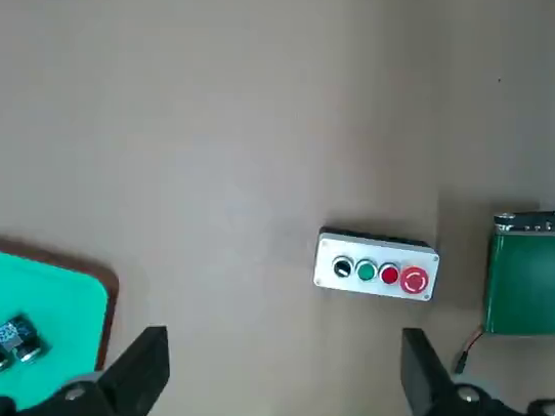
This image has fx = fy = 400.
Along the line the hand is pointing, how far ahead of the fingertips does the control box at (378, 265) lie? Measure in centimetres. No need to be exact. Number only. 39
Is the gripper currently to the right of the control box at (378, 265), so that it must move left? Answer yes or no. no
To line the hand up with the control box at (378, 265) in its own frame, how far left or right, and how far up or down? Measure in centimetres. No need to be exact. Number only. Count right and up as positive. (10, -8)
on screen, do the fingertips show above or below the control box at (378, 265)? below
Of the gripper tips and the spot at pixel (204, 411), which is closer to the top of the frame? the gripper tips
